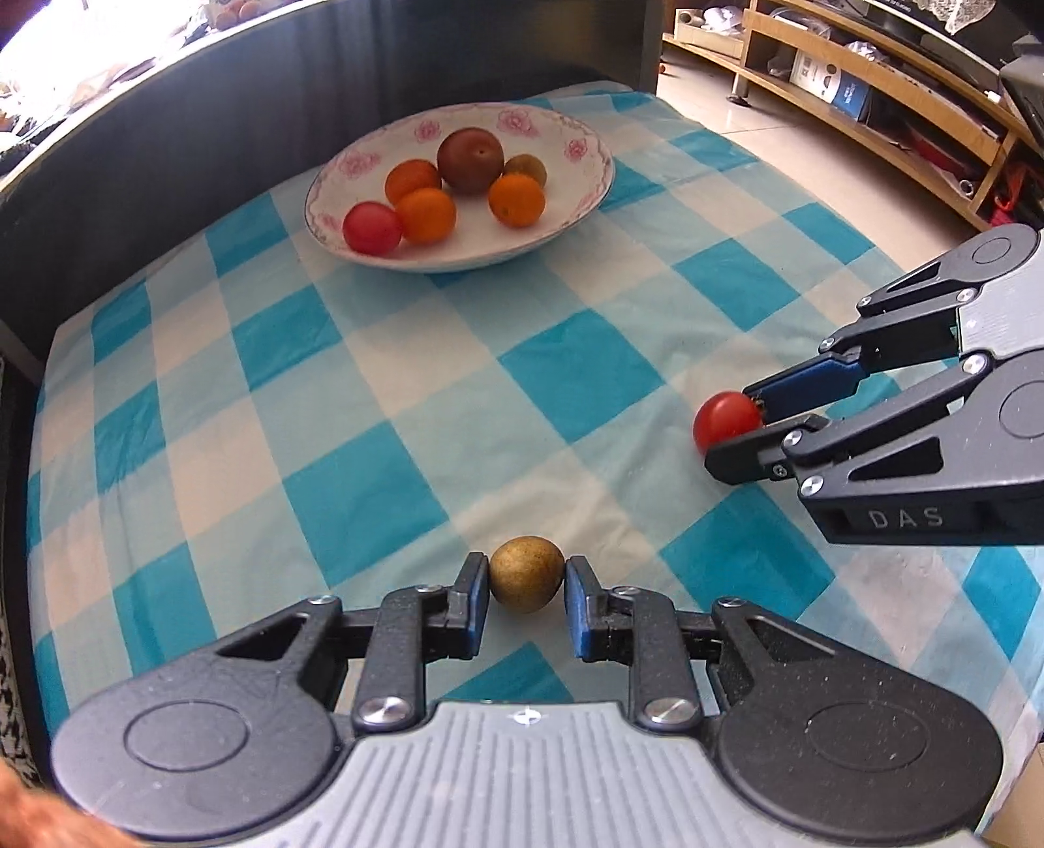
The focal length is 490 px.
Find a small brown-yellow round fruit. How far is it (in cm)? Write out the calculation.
Pixel: (527, 573)
Opposite edges: (526, 535), (526, 613)
Apparent span = 613 - 535 = 78 px
Real span ~ 2.4 cm
Distance = focal length * real span / apparent span = 490 * 2.4 / 78 = 15.1 cm
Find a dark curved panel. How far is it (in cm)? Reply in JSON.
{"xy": [195, 117], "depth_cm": 20.3}
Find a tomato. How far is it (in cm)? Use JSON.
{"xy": [721, 421], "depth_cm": 17.4}
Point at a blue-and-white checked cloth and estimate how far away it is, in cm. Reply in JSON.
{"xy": [366, 405], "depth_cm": 21.0}
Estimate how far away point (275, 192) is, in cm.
27.8
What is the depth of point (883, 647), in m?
0.146
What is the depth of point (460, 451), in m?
0.199
